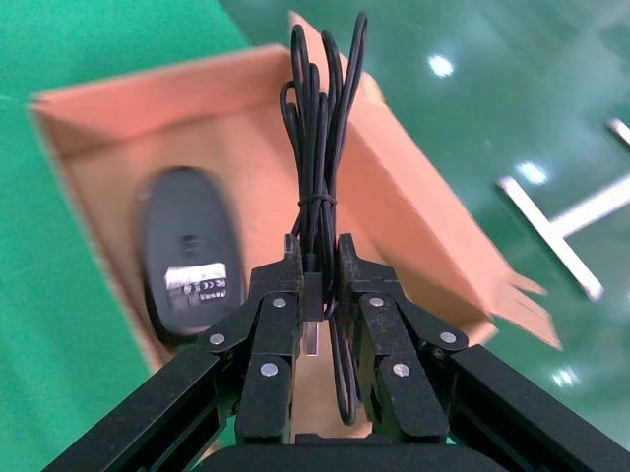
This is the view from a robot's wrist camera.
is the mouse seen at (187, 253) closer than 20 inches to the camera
Yes.

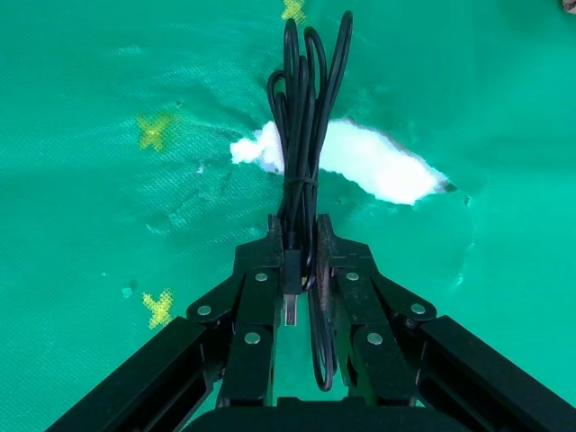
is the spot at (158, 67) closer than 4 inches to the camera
No.

